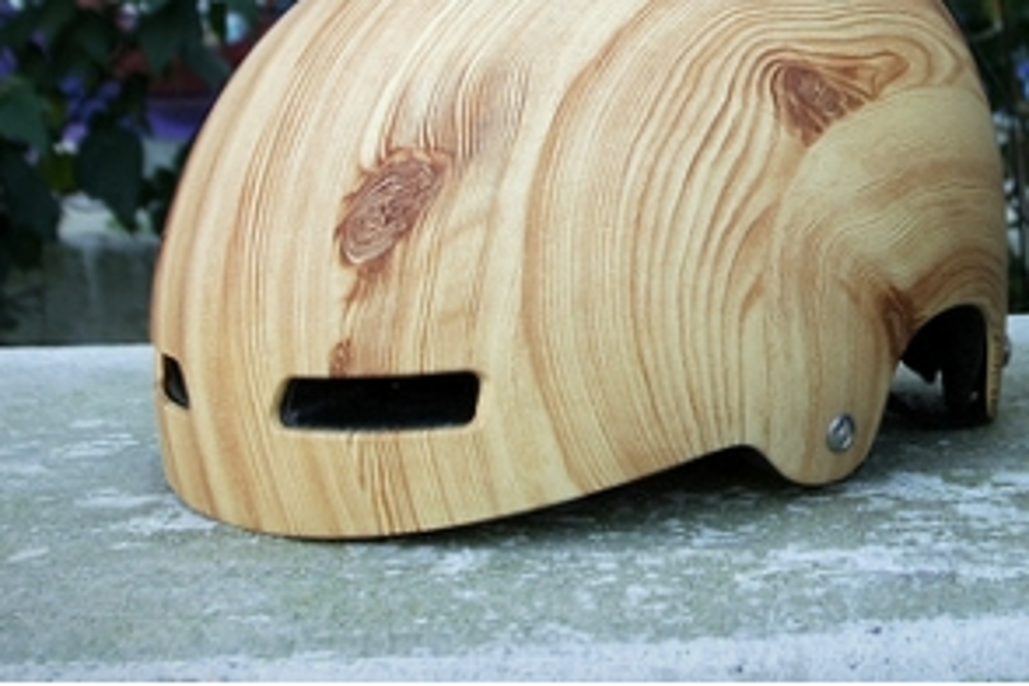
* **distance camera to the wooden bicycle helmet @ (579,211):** 959 mm
